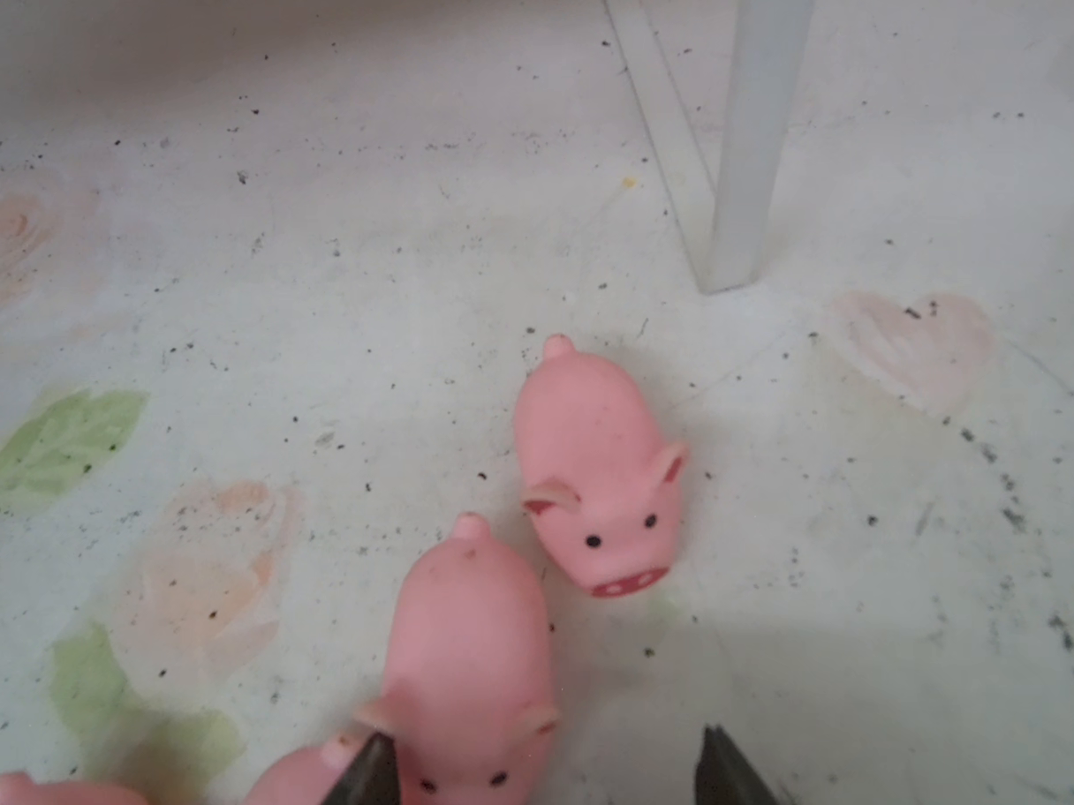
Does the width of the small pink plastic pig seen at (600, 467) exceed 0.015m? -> Yes
